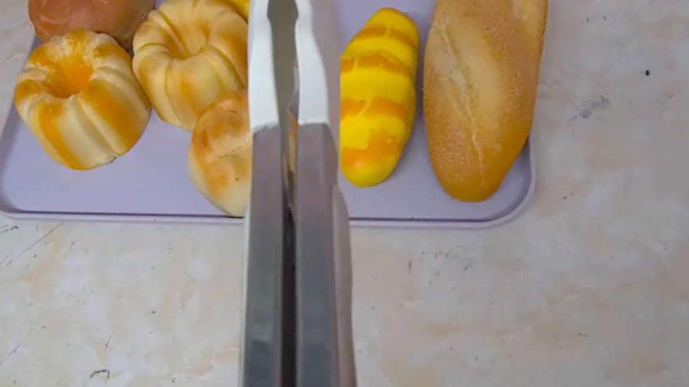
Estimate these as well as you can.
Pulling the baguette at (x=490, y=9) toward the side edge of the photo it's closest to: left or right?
right

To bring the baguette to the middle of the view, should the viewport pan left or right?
right

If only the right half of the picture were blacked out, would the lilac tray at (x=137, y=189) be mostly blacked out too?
no

